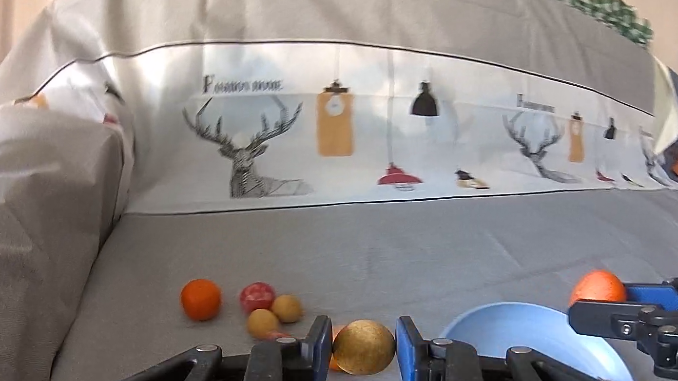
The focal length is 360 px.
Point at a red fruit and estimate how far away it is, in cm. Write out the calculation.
Position in the image: (258, 295)
Opposite edges: (239, 301), (275, 293)
Apparent size = √((275 − 239)² + (301 − 293)²) = 37 px
Real size ≈ 3.4 cm
Distance = focal length × real size / apparent size = 360 × 3.4 / 37 = 33.1 cm
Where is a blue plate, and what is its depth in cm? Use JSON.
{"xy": [493, 329], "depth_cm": 33.1}
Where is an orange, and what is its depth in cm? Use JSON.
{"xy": [201, 295], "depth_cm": 30.0}
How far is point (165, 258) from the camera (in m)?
0.369
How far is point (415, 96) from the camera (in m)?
0.626
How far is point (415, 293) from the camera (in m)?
0.387
